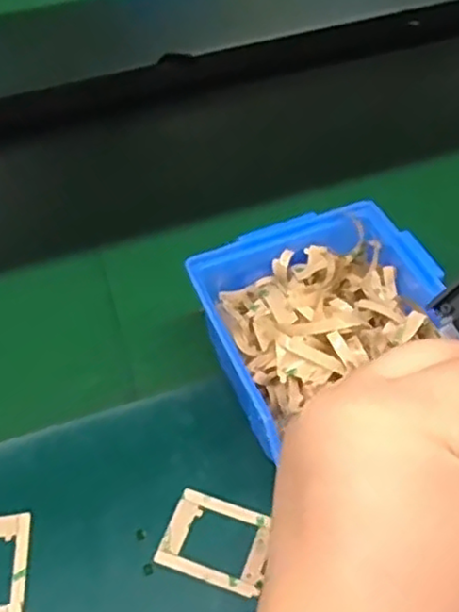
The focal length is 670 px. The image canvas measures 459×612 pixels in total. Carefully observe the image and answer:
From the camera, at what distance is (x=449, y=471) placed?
167 mm

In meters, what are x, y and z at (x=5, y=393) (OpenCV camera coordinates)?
(-0.134, 0.053, 0.412)

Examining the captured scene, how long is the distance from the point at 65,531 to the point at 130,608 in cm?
5.4

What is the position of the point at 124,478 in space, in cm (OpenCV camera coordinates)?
(-5.5, 9.3, 36.2)

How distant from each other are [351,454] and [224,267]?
22.4 centimetres

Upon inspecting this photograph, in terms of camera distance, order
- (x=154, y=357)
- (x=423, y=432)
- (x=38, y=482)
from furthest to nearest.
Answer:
(x=154, y=357) > (x=38, y=482) > (x=423, y=432)

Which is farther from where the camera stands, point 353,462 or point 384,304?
point 384,304

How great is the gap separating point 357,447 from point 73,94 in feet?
1.610

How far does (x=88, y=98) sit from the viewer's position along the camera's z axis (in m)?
0.582

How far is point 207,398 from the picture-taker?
1.293 feet

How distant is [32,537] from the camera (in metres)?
0.348

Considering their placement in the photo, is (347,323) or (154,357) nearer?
(347,323)

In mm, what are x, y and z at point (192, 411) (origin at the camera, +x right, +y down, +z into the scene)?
(-21, 61, 389)

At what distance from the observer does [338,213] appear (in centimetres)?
39.3

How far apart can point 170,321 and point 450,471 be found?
29.4 cm

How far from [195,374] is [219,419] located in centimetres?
3.6

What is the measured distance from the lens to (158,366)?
1.371ft

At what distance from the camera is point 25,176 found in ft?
1.839

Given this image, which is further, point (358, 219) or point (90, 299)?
point (90, 299)

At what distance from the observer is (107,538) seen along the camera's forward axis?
13.55 inches

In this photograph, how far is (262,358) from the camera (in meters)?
0.340

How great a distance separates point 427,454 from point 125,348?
28.9 cm

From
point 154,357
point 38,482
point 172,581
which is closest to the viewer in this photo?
point 172,581
